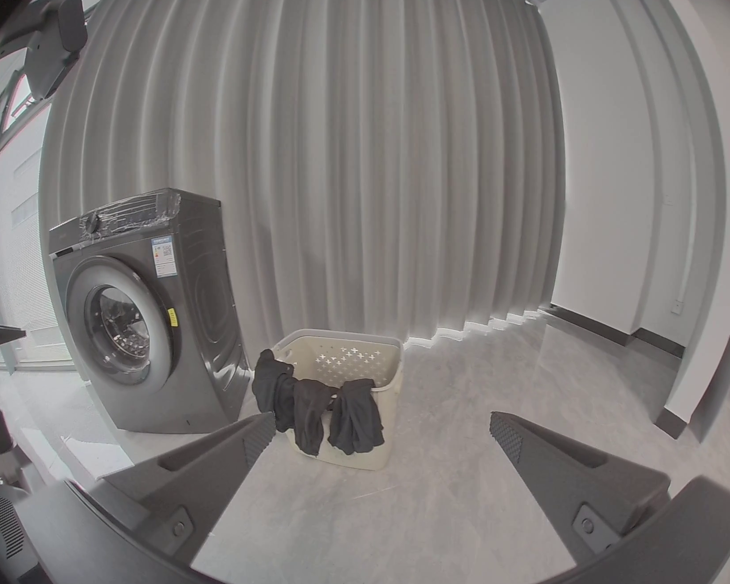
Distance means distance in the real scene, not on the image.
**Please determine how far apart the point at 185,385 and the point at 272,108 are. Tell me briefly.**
I'd say 110.2 centimetres.

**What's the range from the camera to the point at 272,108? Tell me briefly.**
The camera is 79.2 centimetres from the point at 272,108.

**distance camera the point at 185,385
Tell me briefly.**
Approximately 62.1 centimetres.

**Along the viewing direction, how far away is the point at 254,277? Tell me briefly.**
Approximately 104.6 centimetres.

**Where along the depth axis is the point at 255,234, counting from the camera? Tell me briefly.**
That's 100.5 centimetres.

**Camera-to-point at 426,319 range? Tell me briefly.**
130.4 centimetres.

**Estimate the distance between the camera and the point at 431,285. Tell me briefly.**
124.0 centimetres.

